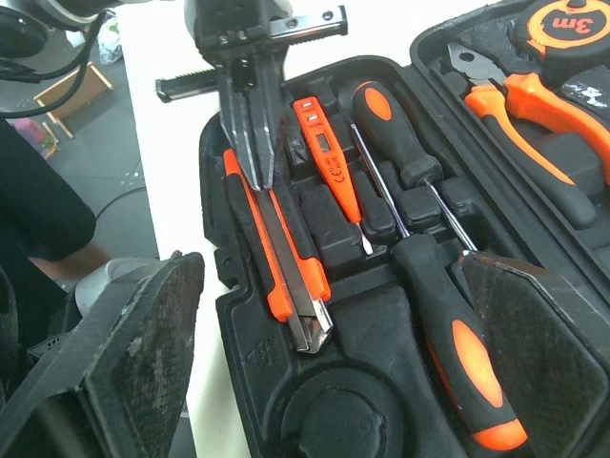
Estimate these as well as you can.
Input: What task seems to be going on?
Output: Gripping a utility knife in a tool case
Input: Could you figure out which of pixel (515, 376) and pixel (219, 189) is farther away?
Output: pixel (219, 189)
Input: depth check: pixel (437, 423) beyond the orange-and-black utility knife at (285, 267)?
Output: No.
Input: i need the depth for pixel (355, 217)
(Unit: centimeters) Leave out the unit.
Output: 20.3
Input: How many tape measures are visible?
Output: There is one tape measure.
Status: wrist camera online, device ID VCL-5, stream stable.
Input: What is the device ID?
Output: It is VCL-5
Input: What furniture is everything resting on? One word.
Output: Table
